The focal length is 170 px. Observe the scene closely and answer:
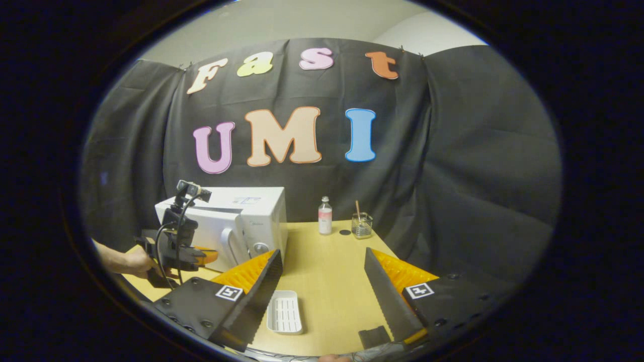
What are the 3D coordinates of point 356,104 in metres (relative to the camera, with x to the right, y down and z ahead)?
(0.175, -0.460, 0.701)

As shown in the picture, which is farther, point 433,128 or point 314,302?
point 433,128

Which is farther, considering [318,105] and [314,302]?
[318,105]

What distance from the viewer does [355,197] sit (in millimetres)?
830

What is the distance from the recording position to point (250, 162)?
2.463ft

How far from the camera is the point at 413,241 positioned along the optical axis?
86.5 cm

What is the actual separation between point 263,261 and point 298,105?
30.71 inches

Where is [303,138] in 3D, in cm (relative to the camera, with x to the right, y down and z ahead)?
(-9.1, -25.3, 73.8)

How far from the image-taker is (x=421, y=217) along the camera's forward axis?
0.82m

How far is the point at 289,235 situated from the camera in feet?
2.29

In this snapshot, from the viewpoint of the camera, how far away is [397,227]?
0.91m

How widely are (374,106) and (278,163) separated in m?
0.59

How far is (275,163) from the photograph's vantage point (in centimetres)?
76.2

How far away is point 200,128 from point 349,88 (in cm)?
85.9

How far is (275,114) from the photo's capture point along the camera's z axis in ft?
2.30

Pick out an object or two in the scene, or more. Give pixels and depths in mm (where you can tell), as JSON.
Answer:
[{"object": "empty white slotted tray", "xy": [285, 311]}, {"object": "small bottle", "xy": [325, 216], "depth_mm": 692}, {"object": "white microwave", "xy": [251, 221], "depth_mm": 359}, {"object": "wooden table", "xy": [327, 296], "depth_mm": 337}, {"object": "glass jar", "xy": [361, 225]}]

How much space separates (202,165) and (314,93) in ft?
2.45
